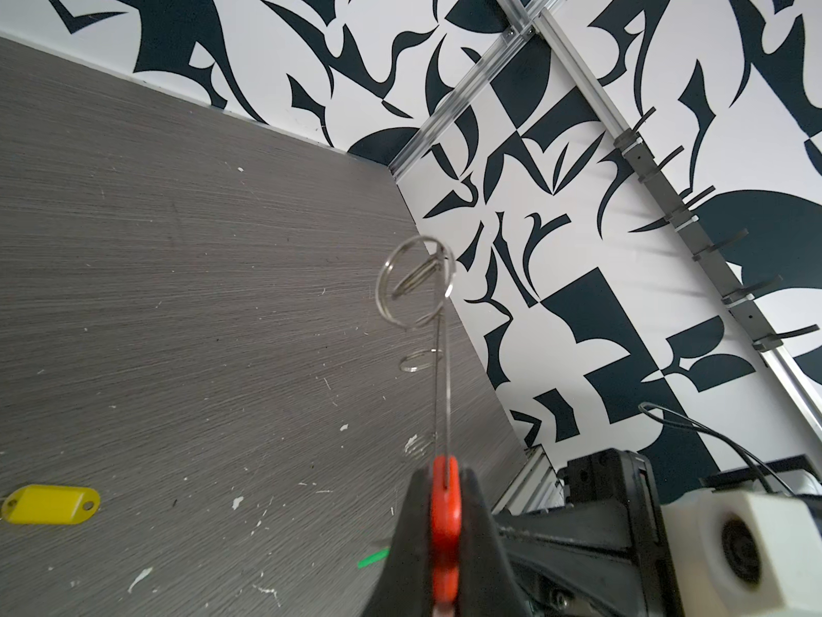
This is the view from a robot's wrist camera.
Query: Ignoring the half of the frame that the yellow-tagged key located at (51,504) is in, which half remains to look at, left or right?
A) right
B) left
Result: A)
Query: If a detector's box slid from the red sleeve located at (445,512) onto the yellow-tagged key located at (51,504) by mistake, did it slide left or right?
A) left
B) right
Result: A)
